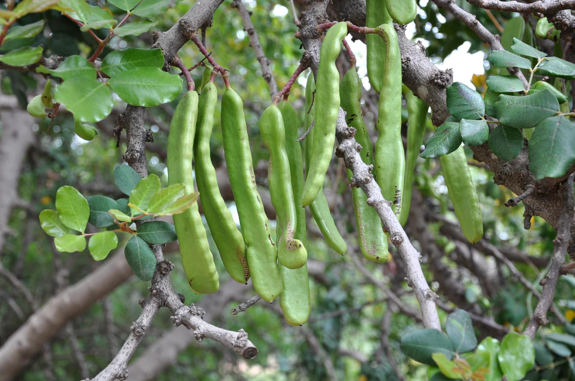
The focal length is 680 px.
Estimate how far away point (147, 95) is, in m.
0.520
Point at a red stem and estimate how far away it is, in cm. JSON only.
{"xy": [289, 83], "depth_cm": 57.8}
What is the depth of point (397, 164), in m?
0.553
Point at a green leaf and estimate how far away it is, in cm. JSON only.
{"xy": [146, 86], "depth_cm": 52.2}
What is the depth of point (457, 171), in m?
0.605
